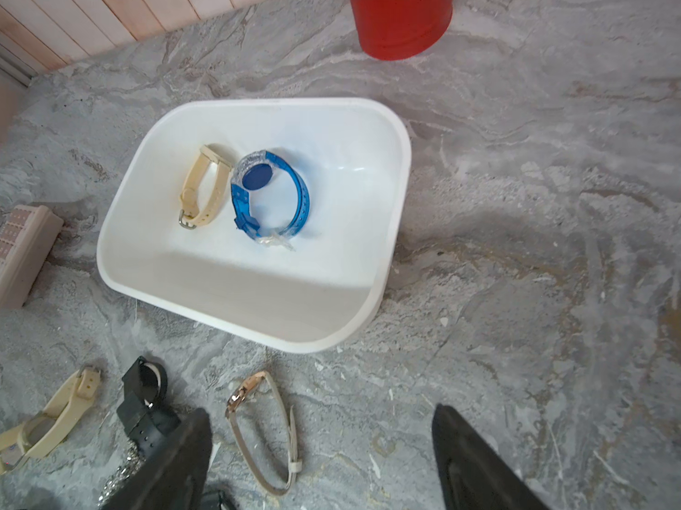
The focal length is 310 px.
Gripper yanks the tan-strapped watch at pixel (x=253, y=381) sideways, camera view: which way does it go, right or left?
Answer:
right
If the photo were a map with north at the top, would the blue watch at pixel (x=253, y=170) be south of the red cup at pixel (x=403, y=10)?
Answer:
yes
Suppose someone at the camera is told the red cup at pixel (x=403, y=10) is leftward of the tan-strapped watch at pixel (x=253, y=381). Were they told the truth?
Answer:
no
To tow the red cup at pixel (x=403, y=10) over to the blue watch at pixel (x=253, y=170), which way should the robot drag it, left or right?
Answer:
left
